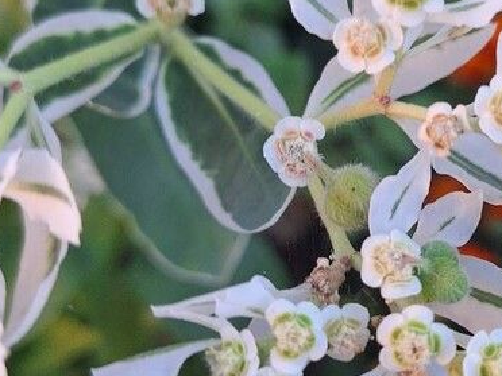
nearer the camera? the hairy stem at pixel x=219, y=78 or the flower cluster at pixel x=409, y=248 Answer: The flower cluster.
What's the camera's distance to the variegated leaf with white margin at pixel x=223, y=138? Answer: 0.168 metres.
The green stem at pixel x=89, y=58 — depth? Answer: 0.153 metres.
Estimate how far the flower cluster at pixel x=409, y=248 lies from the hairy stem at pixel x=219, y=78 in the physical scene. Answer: 0.036 metres.
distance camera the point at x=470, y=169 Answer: 0.139 metres.
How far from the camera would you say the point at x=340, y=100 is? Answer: 0.147 metres.
